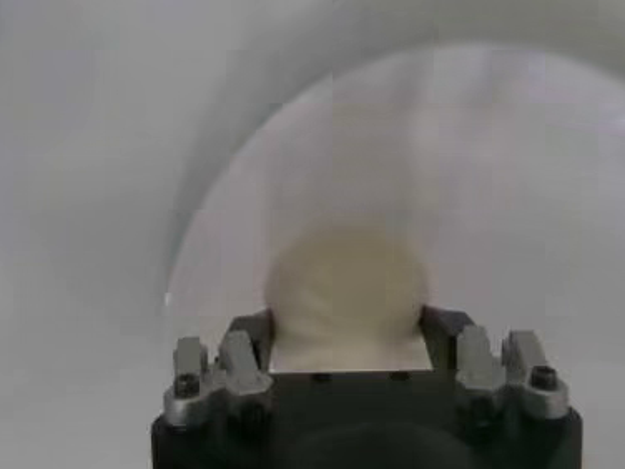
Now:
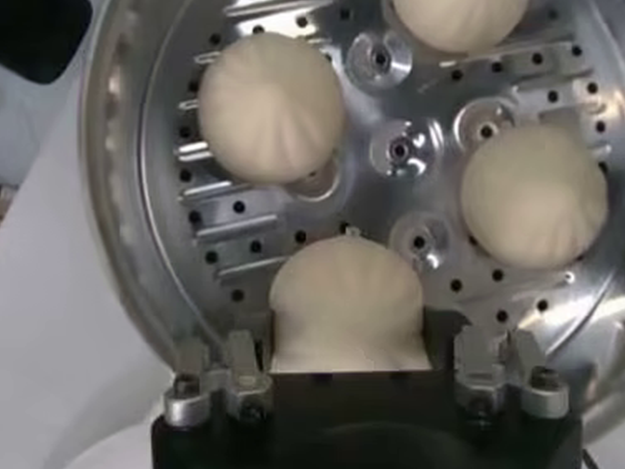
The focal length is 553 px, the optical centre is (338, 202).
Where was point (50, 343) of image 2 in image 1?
[125, 68]
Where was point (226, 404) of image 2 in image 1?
on the gripper
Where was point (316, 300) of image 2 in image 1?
moved
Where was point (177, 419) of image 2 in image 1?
on the gripper
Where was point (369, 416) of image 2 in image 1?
on the gripper
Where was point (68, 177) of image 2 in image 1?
out of view
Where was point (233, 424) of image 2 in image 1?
on the gripper
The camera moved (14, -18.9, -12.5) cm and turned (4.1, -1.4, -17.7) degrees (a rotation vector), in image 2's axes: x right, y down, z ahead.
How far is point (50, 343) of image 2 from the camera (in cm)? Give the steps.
In image 1: (125, 68)
Lens distortion: small
Without the rotation = (125, 68) rotated by (-4.1, 1.4, 17.7) degrees = (187, 55)
Parallax in y = 55 - 343 = -288 px
Pixels from centre = 55 - 202 = -147 px
Depth = (focal length × move down - pixels from centre × move ahead) / parallax = (553 × (-18.9) - (-147) × (-12.5)) / (-288) = (-10451.7 - 1837.5) / (-288) = -12289.2 / (-288) = 42.7 cm
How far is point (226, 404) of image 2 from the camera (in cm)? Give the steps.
In image 1: it moves with the camera, so can't triangulate
Depth ≈ 14.4 cm
